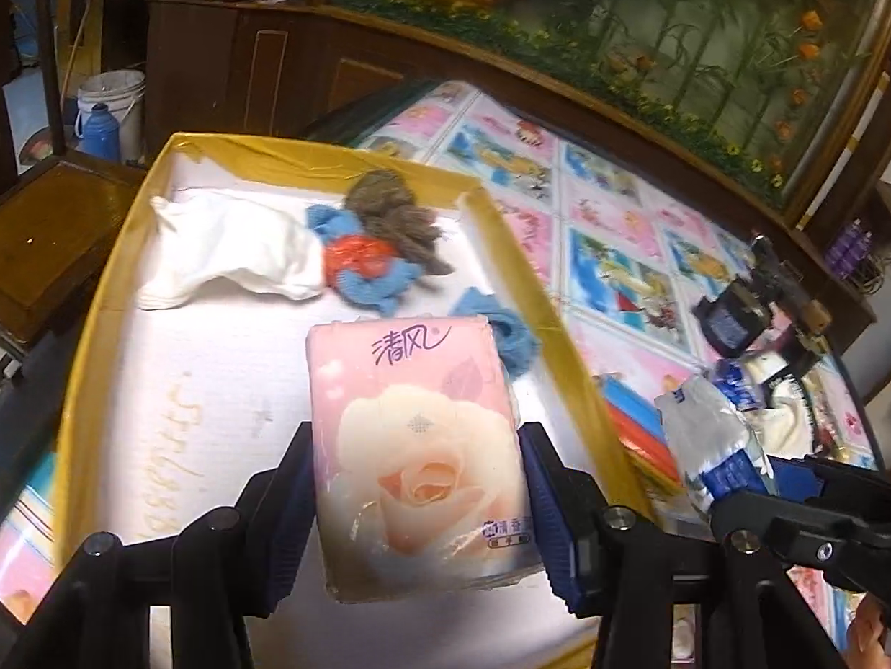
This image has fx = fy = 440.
### How far back from the lens is the yellow-rimmed tray at (x=91, y=334) in centimetres?
Approx. 13.7 centimeters

### Distance from the pink rose-printed tissue pack at (x=415, y=449) to the yellow-rimmed tray at (x=91, y=334) in centimetres?
Approx. 13.4 centimeters

### How wide must the gripper open to fit around the pink rose-printed tissue pack at (x=415, y=449) in centimetres?
Approx. 5.0 centimeters

